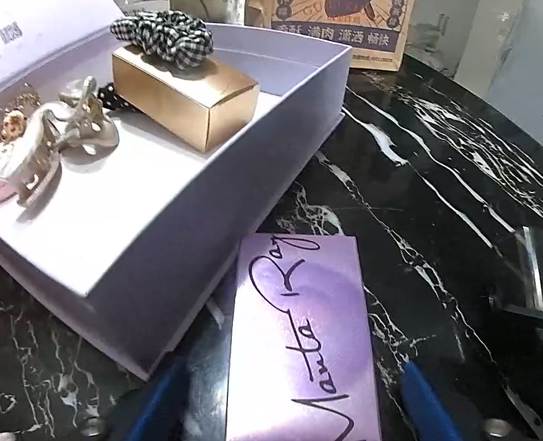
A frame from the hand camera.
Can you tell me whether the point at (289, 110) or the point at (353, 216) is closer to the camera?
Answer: The point at (289, 110).
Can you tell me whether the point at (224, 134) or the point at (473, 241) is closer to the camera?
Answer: The point at (473, 241).
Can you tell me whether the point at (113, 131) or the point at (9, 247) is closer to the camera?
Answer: The point at (9, 247).
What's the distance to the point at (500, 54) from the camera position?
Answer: Approximately 46.5 in.
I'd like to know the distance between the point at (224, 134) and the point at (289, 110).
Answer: Approximately 2.5 in.
